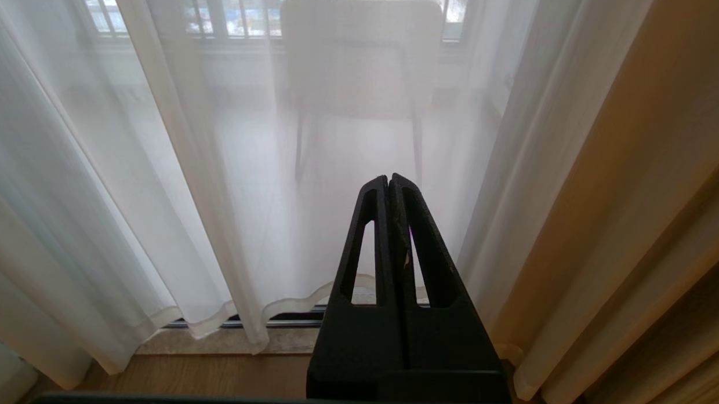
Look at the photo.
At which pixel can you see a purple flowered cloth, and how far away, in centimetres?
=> I can't spot any purple flowered cloth.
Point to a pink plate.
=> I don't see a pink plate.
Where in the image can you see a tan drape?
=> (x=635, y=185)
